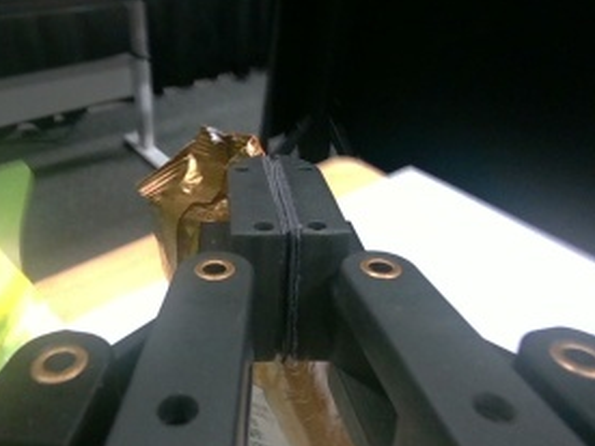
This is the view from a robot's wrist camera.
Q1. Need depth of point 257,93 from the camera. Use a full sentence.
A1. Point 257,93 sits 238.0 centimeters from the camera.

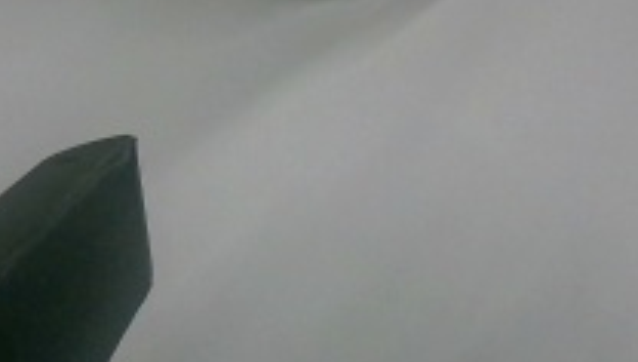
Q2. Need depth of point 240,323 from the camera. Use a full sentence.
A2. Point 240,323 sits 16.0 centimeters from the camera.

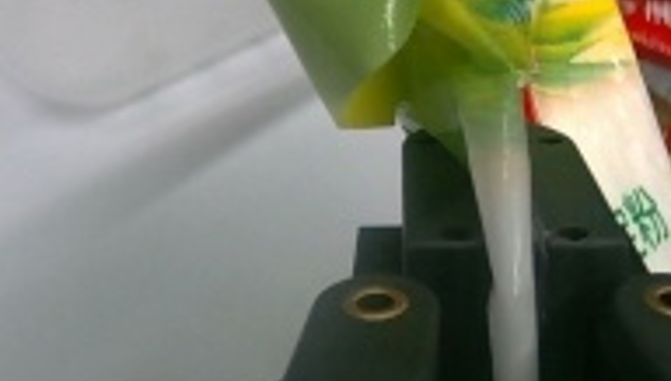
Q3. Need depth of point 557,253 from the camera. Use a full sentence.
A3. Point 557,253 sits 8.0 centimeters from the camera.

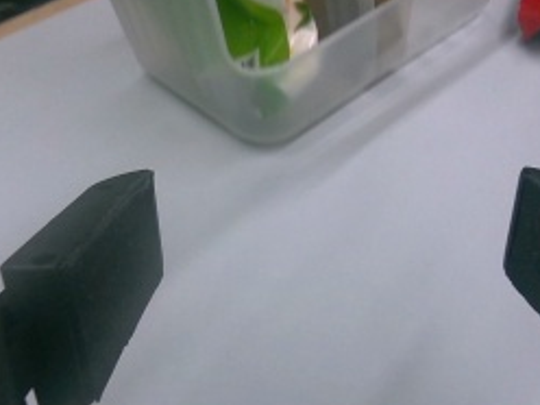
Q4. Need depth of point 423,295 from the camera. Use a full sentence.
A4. Point 423,295 sits 18.1 centimeters from the camera.

